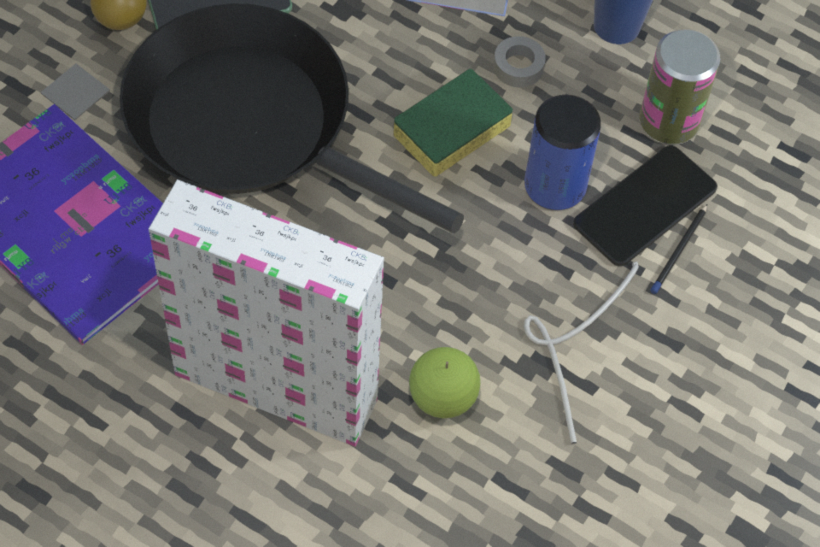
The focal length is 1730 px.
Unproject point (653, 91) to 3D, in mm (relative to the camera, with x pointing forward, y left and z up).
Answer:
(1798, -254, 189)

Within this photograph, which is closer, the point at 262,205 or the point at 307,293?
the point at 307,293

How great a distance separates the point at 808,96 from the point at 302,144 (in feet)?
1.827

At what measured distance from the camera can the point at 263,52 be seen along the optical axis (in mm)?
1892

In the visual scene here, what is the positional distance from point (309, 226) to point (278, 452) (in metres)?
0.257

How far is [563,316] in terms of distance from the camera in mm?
1745

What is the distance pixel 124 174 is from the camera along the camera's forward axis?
1797 millimetres

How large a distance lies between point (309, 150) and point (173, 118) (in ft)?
0.495

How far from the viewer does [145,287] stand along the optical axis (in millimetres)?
1731

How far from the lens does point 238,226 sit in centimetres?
146.1

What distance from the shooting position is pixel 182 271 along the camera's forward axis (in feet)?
4.916

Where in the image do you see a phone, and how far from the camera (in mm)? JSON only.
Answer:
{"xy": [645, 205], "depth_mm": 1805}

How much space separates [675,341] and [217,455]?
470 mm

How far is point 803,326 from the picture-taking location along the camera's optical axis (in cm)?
175.0

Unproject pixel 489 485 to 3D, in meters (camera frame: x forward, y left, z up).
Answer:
(1.650, -0.076, -0.203)

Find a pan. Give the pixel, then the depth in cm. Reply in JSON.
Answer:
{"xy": [248, 105], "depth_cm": 185.6}

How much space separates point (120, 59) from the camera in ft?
6.185

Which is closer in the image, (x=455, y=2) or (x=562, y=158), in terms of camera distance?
(x=562, y=158)

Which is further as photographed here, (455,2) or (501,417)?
(455,2)
